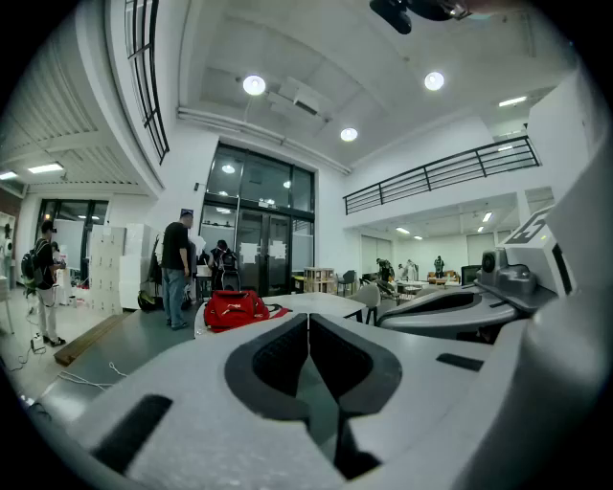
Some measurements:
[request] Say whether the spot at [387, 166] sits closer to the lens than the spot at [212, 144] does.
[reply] No.
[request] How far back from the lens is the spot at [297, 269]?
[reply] 4.71 meters.
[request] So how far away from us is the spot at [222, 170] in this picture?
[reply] 3.61 meters.
